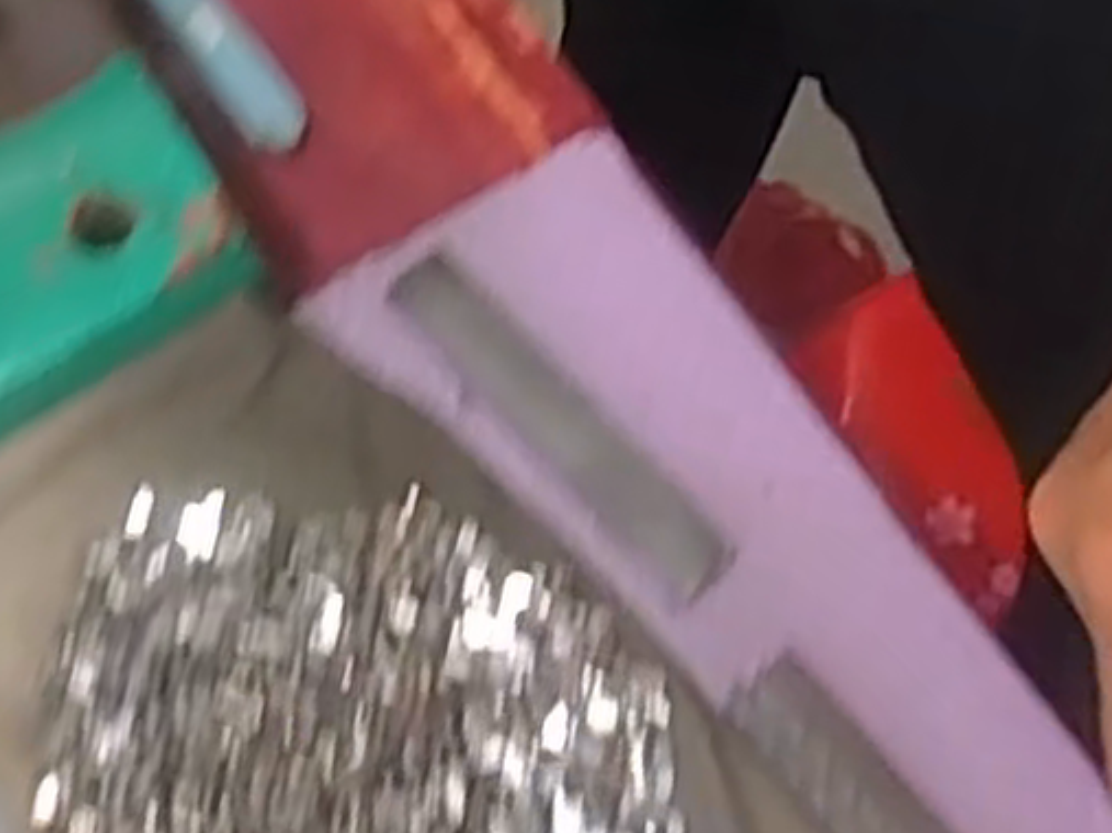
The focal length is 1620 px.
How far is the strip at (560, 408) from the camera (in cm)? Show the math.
Edge pixels: (404, 272), (713, 588)
Real span: about 10.2 cm
Apparent span = sqrt((713 - 404)^2 + (588 - 272)^2) = 442 px
Depth = focal length * real span / apparent span = 1620 * 10.2 / 442 = 37.4 cm
